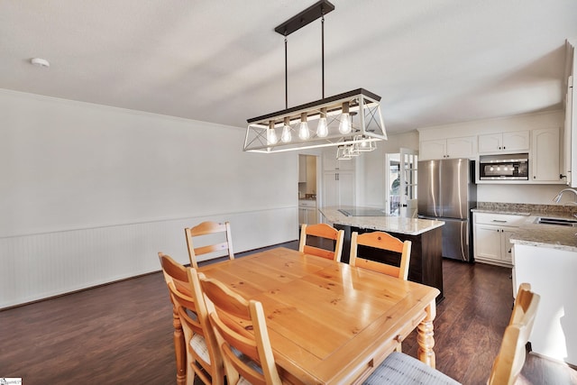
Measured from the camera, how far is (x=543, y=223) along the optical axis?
325cm

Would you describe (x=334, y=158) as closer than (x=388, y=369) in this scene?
No

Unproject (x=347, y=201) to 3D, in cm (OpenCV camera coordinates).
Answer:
(136, 21, 625)

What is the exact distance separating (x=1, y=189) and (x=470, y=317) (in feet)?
16.6

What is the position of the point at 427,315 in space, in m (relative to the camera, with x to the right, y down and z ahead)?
(0.74, 0.65, 1.45)

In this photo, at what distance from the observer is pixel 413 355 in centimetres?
207

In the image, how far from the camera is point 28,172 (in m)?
3.09

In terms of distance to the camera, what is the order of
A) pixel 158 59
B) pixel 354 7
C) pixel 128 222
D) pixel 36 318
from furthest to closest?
pixel 128 222 > pixel 36 318 > pixel 158 59 > pixel 354 7

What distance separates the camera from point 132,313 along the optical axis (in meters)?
2.82

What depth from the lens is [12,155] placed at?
3.00 metres

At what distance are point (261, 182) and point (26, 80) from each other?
3575 millimetres

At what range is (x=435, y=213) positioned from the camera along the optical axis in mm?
4652

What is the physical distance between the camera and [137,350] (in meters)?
2.20

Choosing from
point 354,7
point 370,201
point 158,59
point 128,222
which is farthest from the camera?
point 370,201

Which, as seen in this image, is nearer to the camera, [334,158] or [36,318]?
[36,318]

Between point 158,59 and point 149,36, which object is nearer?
point 149,36

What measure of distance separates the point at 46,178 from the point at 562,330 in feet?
17.0

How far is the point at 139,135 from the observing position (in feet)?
12.7

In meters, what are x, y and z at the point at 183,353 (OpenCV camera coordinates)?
(-0.65, 1.01, 1.69)

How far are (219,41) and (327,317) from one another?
1.95 m

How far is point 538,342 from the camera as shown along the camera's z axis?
212 cm

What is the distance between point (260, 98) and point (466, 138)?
3.58 meters

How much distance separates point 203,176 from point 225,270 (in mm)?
2949
